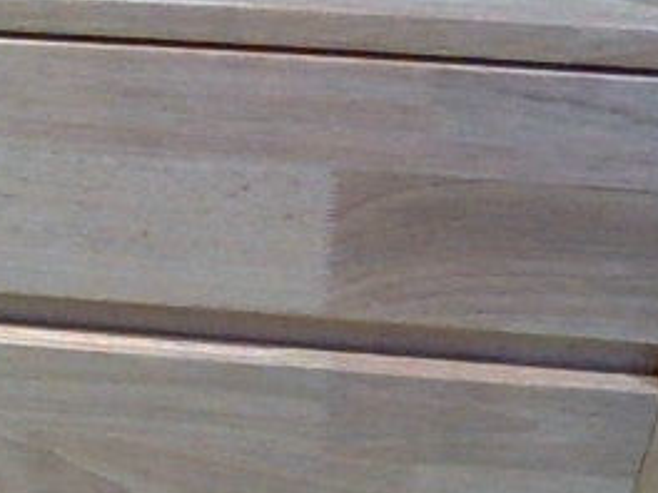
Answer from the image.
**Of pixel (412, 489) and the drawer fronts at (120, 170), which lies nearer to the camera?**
That would be the drawer fronts at (120, 170).

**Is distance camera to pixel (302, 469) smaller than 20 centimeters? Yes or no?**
no

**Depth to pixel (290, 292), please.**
Depth: 47 centimeters.

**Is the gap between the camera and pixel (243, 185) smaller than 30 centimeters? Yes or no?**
no

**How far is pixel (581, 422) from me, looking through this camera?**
Pixel (581, 422) sits about 50 centimeters away.

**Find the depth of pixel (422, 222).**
Looks like 44 centimeters.

